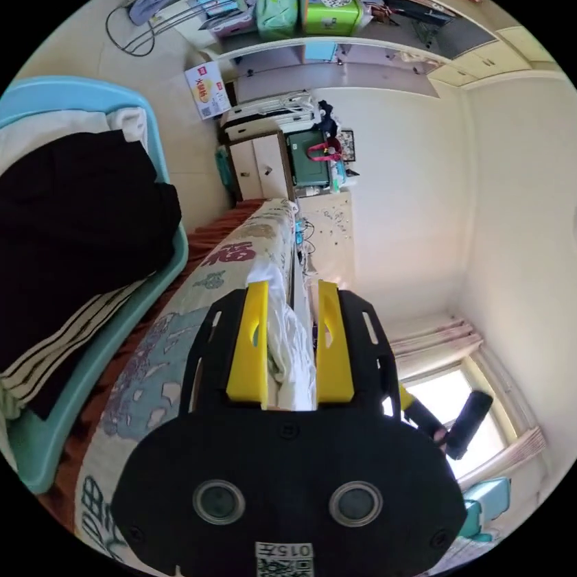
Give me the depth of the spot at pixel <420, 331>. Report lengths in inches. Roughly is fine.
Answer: I'd say 98 in.
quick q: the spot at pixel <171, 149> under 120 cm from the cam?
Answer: yes
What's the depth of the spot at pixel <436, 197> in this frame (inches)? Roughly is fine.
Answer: 73 in from the camera.
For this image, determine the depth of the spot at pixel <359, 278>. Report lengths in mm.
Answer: Estimated at 2479 mm.
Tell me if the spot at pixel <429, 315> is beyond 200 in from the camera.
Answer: no
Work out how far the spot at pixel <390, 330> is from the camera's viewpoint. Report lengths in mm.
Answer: It's 2791 mm away.
